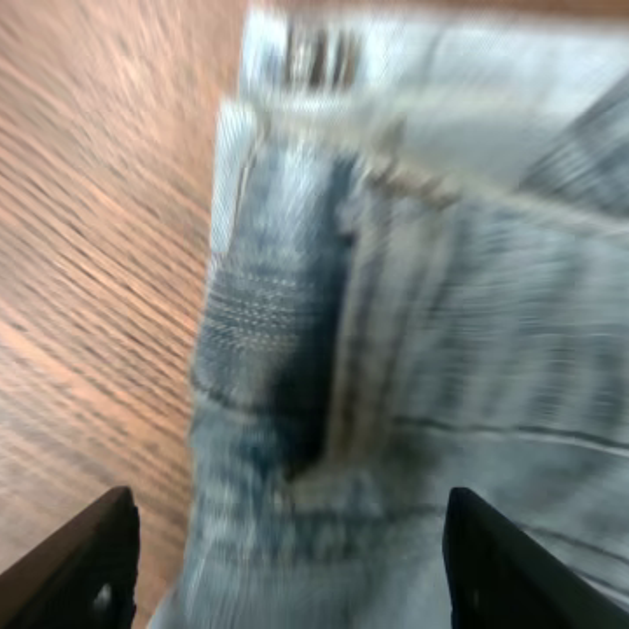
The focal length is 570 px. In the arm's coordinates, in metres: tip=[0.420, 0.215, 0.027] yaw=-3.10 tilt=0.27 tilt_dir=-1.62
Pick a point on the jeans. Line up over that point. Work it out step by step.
Jeans: at (530, 315)
Spot straight below the gripper: (289, 458)
Gap right in the picture: about 0.048 m
Gap up in the picture: about 0.031 m
Picture right, in the arm's axes = (cos(yaw), sin(yaw)) = (cos(-3.10), sin(-3.10)) = (-0.999, -0.042)
Picture up, in the arm's axes = (-sin(yaw), cos(yaw)) = (0.042, -0.999)
Move = gap right * picture right + gap up * picture up = 0.048 * (-0.999, -0.042) + 0.031 * (0.042, -0.999) = (-0.047, -0.033) m
New position = tip + move = (0.420, 0.215) + (-0.047, -0.033) = (0.373, 0.182) m
Distance to move = sqrt((-0.047)^2 + (-0.033)^2) = 0.057 m
Lined up before the move (within 0.02 m)? 0.057 >= 0.02, so no
